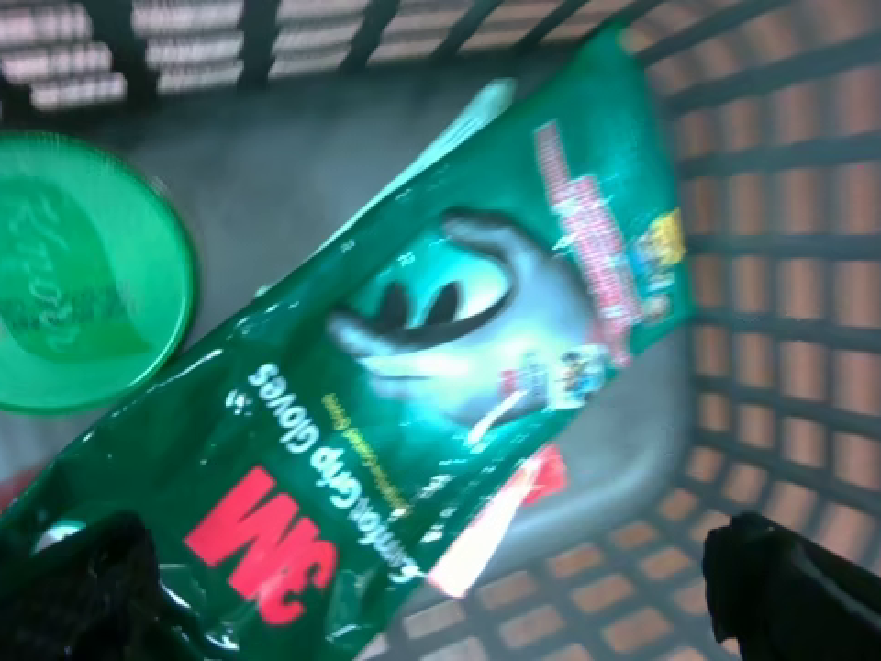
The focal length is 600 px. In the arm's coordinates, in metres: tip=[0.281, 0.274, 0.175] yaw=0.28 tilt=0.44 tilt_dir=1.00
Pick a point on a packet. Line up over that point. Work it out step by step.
Packet: pixel (311, 452)
Spot straight below the gripper: (333, 387)
Offset right in the picture ≈ -0.008 m
Offset up in the picture ≈ -0.021 m
Picture right, in the arm's axes = (cos(yaw), sin(yaw)) = (cos(0.28), sin(0.28)) = (0.961, 0.276)
Picture up, in the arm's axes = (-sin(yaw), cos(yaw)) = (-0.276, 0.961)
Move = offset right · picture right + offset up · picture up = -0.008 · (0.961, 0.276) + (-0.021) · (-0.276, 0.961) = (-0.002, -0.022) m
New position = tip + move = (0.281, 0.274) + (-0.002, -0.022) = (0.279, 0.252) m
Length of the move = √((-0.002)² + (-0.022)²) = 0.022 m
Already lined up (within 0.02 m)? 0.022 ≥ 0.02, so no
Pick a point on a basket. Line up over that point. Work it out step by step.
Basket: pixel (825, 412)
Spot straight below the gripper: (333, 387)
Offset right in the picture ≈ 0.192 m
Offset up in the picture ≈ -0.022 m
Picture right, in the arm's axes = (cos(yaw), sin(yaw)) = (cos(0.28), sin(0.28)) = (0.961, 0.276)
Picture up, in the arm's axes = (-sin(yaw), cos(yaw)) = (-0.276, 0.961)
Move = offset right · picture right + offset up · picture up = 0.192 · (0.961, 0.276) + (-0.022) · (-0.276, 0.961) = (0.191, 0.032) m
New position = tip + move = (0.281, 0.274) + (0.191, 0.032) = (0.472, 0.306) m
Length of the move = √(0.191² + 0.032²) = 0.194 m
Already lined up (within 0.02 m)? 0.194 ≥ 0.02, so no
